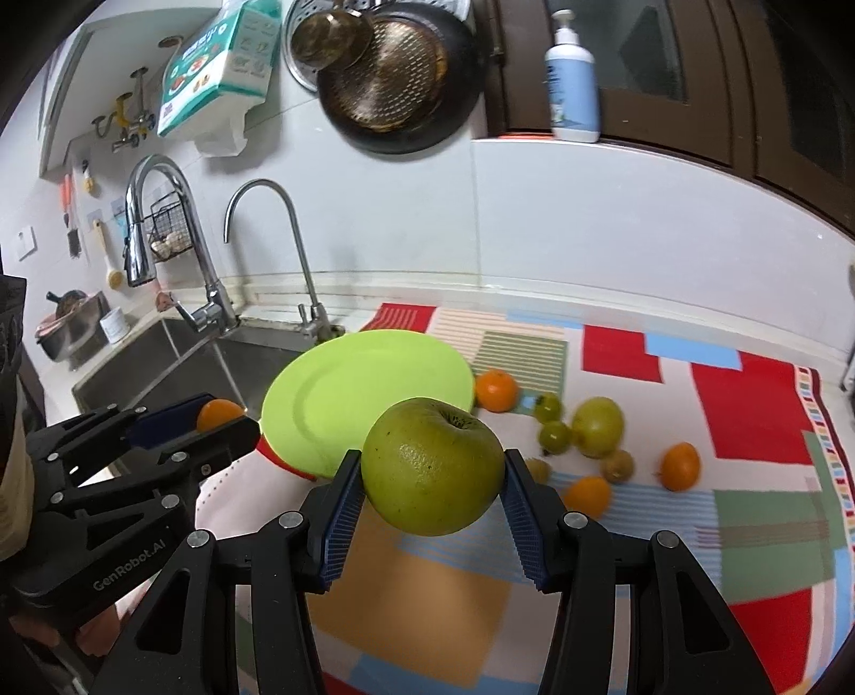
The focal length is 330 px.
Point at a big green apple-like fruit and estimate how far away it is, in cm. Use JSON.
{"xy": [432, 462], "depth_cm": 8.7}
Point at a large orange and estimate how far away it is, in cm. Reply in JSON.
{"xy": [681, 462], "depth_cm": 19.7}
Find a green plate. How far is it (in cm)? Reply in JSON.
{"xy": [325, 401], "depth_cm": 34.0}
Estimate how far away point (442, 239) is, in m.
0.43
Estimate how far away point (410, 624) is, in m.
0.16
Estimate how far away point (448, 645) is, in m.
0.15
